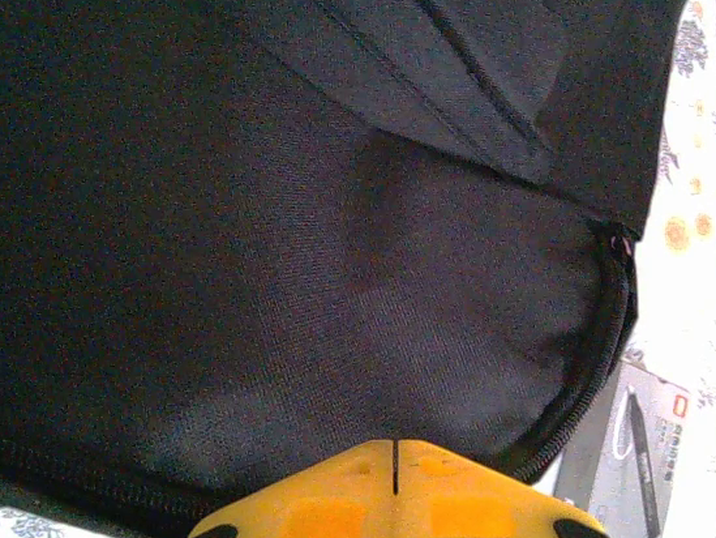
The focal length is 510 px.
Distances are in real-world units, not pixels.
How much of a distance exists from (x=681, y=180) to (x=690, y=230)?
0.047 metres

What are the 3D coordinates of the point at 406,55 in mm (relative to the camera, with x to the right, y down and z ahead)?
(21, -91, 216)

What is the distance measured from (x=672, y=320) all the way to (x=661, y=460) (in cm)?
13.0

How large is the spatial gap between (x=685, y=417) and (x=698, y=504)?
0.394ft

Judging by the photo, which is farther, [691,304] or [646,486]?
[691,304]

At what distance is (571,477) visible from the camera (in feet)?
1.196

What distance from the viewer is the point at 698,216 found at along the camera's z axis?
460 mm

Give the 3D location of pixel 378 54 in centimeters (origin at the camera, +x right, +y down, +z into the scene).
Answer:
(0.9, -9.0, 21.4)

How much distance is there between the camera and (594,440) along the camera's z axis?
0.361 metres

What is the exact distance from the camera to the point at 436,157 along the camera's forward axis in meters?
0.233

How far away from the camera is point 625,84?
0.293 meters

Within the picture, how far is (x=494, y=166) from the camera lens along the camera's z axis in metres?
0.244

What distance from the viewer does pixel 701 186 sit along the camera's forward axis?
18.30 inches

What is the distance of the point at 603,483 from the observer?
350 millimetres

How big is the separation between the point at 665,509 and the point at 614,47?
337 mm

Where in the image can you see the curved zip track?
(590, 358)

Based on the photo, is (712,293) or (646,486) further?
(712,293)
